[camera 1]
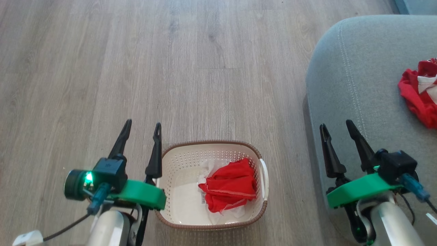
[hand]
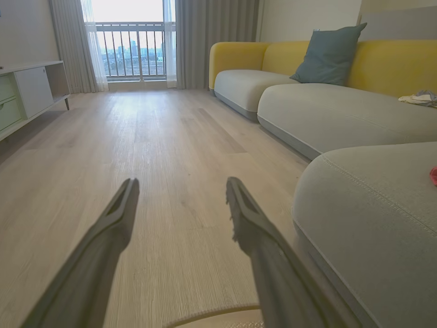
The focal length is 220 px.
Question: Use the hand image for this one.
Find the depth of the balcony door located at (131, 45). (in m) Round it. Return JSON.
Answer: {"estimate_m": 3.1}

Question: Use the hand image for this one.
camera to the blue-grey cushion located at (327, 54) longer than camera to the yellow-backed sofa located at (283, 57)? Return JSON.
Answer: {"estimate": false}

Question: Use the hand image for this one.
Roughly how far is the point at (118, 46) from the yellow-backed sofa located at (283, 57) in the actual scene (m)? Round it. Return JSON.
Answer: {"estimate_m": 2.3}

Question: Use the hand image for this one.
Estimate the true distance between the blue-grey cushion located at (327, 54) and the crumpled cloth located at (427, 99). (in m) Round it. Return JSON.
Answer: {"estimate_m": 0.8}

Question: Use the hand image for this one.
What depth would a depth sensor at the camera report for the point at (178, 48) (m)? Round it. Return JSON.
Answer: {"estimate_m": 3.2}

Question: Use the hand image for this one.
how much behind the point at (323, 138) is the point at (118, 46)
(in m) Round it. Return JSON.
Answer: {"estimate_m": 1.9}

